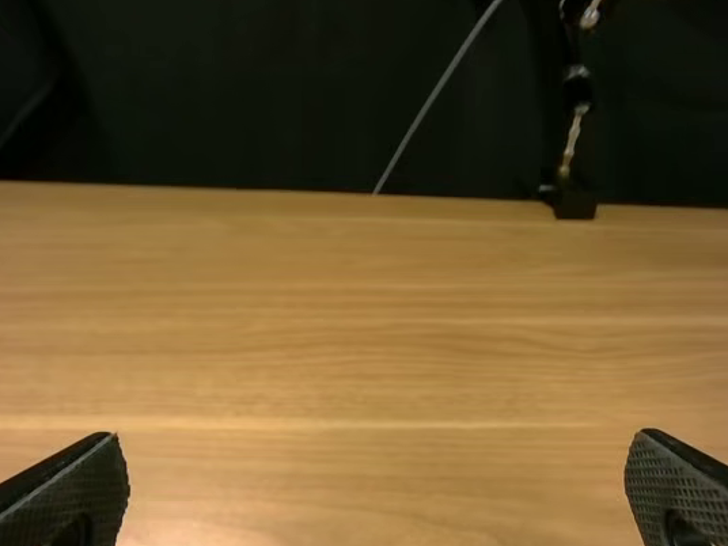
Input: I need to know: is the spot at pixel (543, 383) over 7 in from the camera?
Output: yes
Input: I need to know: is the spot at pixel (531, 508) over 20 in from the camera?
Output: no
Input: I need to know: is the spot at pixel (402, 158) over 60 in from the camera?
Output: no
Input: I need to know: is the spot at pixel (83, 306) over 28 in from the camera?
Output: no
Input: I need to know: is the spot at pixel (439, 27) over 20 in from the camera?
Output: yes
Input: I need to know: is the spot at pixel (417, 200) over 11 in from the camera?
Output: yes
